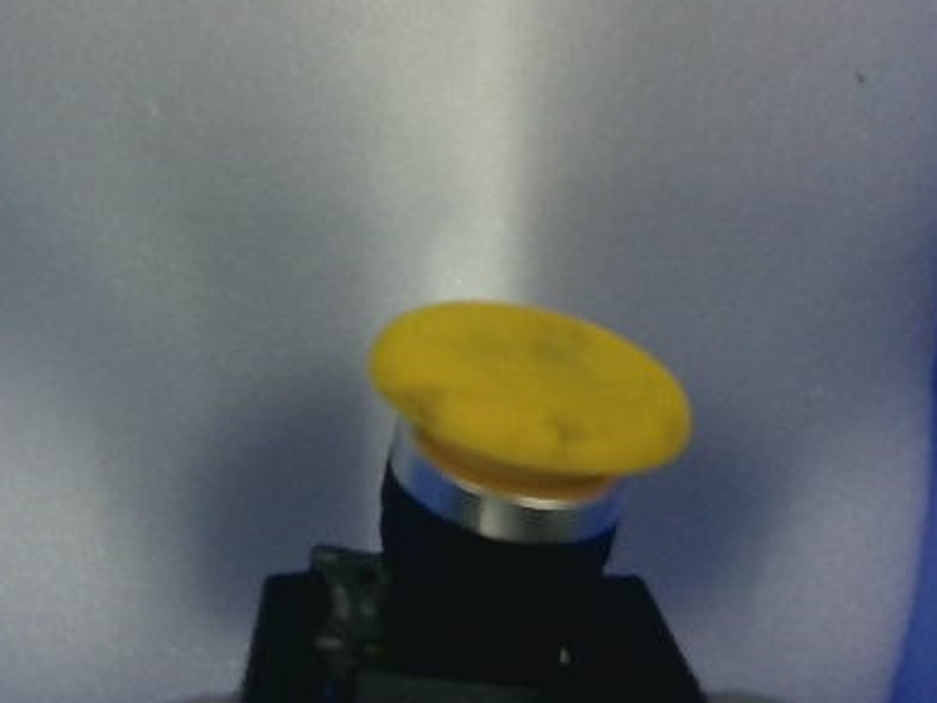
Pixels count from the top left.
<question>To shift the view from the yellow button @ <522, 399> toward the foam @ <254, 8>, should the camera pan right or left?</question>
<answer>left</answer>
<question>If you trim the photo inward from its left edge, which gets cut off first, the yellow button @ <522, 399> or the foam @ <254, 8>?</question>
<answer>the foam</answer>
